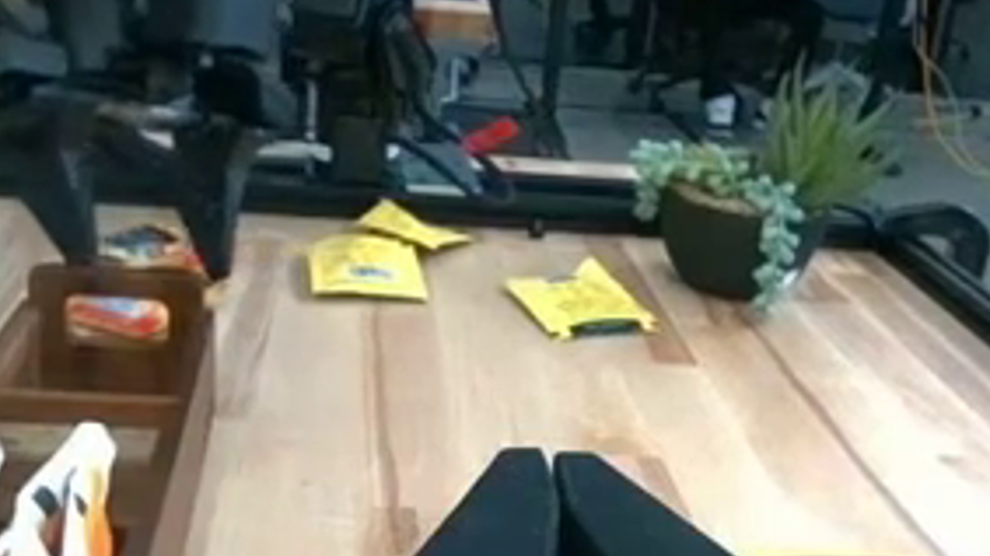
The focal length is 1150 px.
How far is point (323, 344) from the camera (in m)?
0.569
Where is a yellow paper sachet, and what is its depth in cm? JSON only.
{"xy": [355, 260], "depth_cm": 66.2}
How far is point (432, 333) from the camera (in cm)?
59.5
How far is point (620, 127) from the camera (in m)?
4.296
